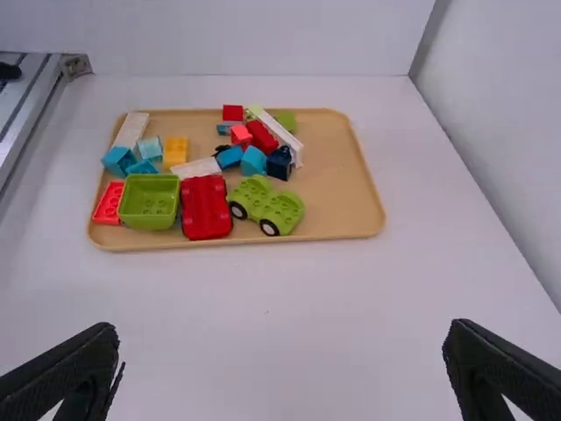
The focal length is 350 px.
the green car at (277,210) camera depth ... 0.436 m
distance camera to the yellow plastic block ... 0.499 m
